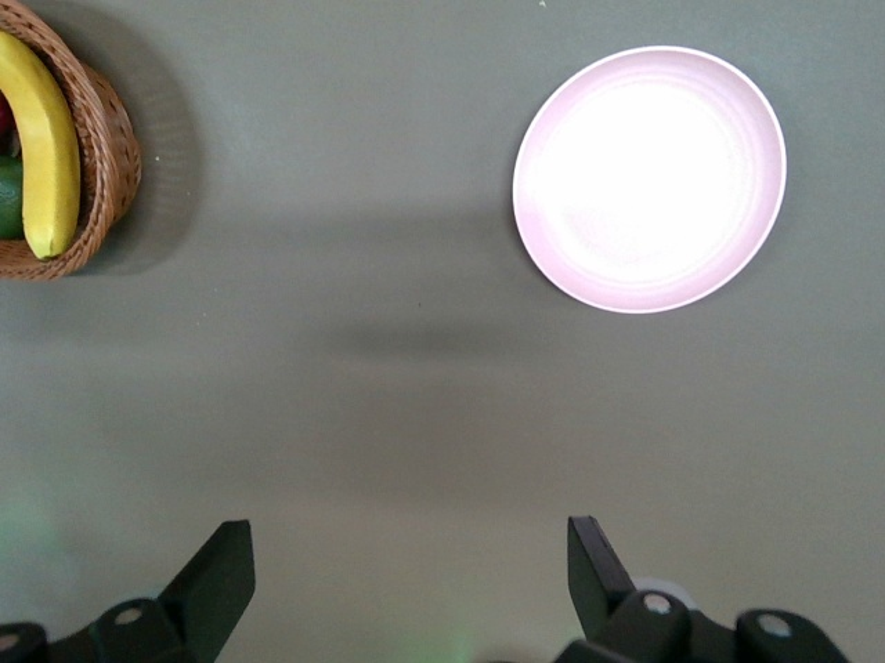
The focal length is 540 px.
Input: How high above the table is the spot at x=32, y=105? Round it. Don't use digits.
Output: Six centimetres
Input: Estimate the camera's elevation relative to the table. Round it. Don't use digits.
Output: Forty-six centimetres
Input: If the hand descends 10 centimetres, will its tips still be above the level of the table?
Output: Yes
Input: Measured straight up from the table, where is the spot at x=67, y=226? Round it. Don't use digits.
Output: Six centimetres
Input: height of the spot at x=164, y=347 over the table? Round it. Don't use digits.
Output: Zero centimetres
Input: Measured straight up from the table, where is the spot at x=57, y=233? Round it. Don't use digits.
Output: Seven centimetres
